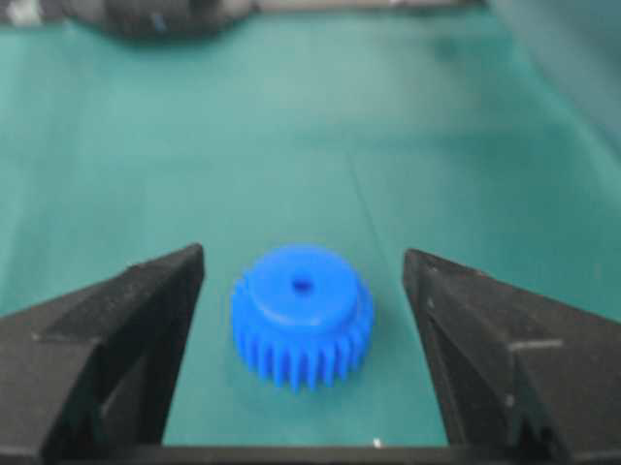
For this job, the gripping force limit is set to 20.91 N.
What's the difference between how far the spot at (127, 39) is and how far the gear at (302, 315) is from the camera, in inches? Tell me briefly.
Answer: Estimated 11.3 inches.
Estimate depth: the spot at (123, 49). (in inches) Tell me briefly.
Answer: Somewhere near 24.0 inches.
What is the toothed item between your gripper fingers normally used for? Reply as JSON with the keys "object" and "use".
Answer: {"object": "gear", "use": "transmitting rotation and torque between machine parts"}
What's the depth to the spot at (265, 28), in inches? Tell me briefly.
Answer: About 25.7 inches from the camera.
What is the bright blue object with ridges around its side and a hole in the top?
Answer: It is a small toothed gear.
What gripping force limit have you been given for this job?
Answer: 20.91 N
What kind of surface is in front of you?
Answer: It is a flat green surface with faint crease lines.
